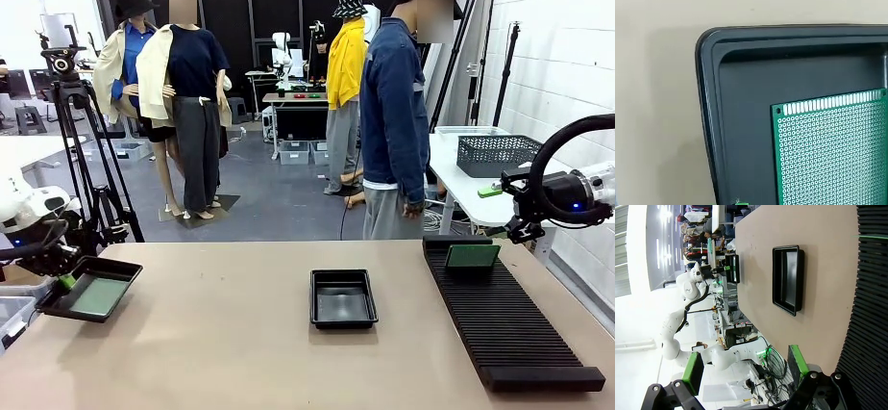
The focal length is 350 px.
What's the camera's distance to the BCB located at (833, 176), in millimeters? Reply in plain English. Along the camera's viewing axis, the BCB located at (833, 176) is 189 mm out.
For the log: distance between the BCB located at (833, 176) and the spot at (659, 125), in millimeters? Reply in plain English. Measured in 3D, the distance from the BCB located at (833, 176) to the spot at (659, 125) is 106 mm.
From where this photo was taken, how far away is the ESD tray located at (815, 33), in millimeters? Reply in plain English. From the look of it, the ESD tray located at (815, 33) is 149 mm from the camera.
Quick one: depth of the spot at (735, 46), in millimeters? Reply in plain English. The distance from the camera to the spot at (735, 46) is 137 mm.
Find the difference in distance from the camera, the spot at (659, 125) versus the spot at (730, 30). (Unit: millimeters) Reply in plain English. The depth of the spot at (659, 125) exceeds that of the spot at (730, 30) by 70 mm.
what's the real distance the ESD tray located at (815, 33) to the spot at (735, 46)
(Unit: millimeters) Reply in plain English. A string stretched from the ESD tray located at (815, 33) to the spot at (735, 46) would measure 37 mm.
